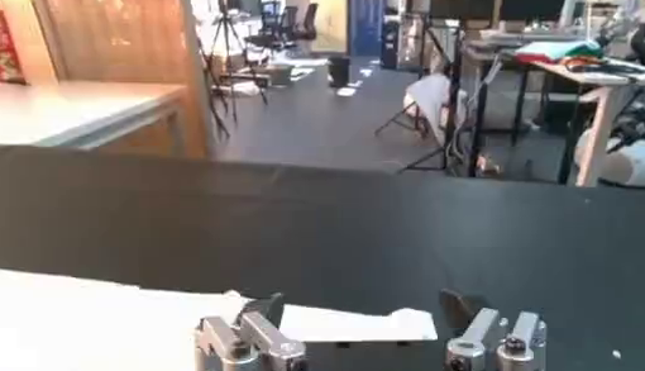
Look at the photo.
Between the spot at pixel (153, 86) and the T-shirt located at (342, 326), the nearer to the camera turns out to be the T-shirt located at (342, 326).
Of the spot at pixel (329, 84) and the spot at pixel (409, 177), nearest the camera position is the spot at pixel (409, 177).
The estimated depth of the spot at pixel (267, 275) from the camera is 0.39m.
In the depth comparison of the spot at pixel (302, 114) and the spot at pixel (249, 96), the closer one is the spot at pixel (302, 114).
